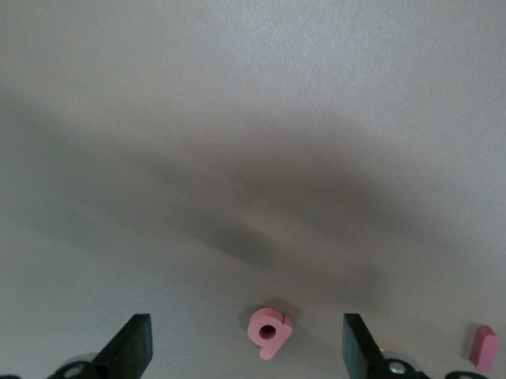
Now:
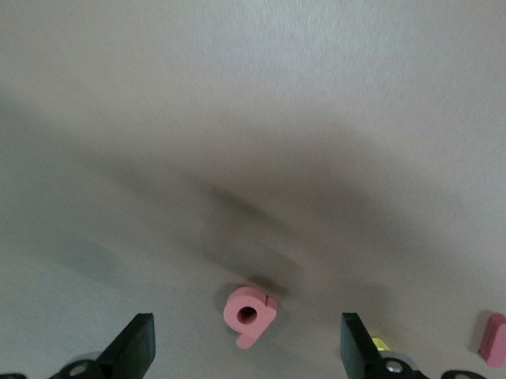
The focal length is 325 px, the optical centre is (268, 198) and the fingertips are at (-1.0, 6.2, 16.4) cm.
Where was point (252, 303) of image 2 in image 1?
[271, 322]
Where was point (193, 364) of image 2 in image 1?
[223, 373]
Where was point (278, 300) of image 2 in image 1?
[293, 318]
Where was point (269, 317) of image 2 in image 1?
[286, 333]
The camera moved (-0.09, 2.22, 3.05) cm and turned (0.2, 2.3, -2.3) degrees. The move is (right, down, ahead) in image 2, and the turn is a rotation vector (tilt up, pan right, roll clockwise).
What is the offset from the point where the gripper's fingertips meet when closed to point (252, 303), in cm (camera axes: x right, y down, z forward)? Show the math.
Match in image 1: (271, 322)
Lens distortion: small
Without the rotation = (271, 322) rotated by (-0.2, -2.3, 2.3) degrees = (253, 323)
Disparity in y = 323 − 303 = 20 px
Pixels from centre = 323 − 198 = 125 px
Depth = (focal length × move down − pixels from centre × move ahead) ÷ disparity = (325 × 2.22 − 125 × 3.05) ÷ 20 = (721.5 − 381.25) ÷ 20 = 340.25 ÷ 20 = 17.0 cm
Right of the camera = (x − centre x) × depth ÷ focal length = (252 − 268) × 17.0 ÷ 325 = -0.8 cm
Down from the camera = (y − centre y) × depth ÷ focal length = (303 − 198) × 17.0 ÷ 325 = 5.5 cm
From the fingertips = (right, down, depth) − fingertips = (-0.8, 5.5, 17.0) − (-1.0, 6.2, 16.4) = (0.2, -0.7, 0.6) cm
If I closed now, would that point be between the fingertips? maybe
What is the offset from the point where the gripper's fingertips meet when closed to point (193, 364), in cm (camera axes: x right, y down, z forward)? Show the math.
Match in image 1: (223, 373)
Lens distortion: small
Without the rotation = (223, 373) rotated by (-0.2, -2.3, 2.3) degrees = (202, 373)
Disparity in x = 202 − 193 = 9 px, too small to triangulate
Estimated depth ≈ 19.2 cm
Right of the camera = (x − centre x) × depth ÷ focal length = (193 − 268) × 19.2 ÷ 325 = -4.4 cm
Down from the camera = (y − centre y) × depth ÷ focal length = (364 − 198) × 19.2 ÷ 325 = 9.8 cm
From the fingertips = (right, down, depth) − fingertips = (-4.4, 9.8, 19.2) − (-1.0, 6.2, 16.4) = (-3.4, 3.6, 2.8) cm
If I closed now, would that point be between the fingertips? no
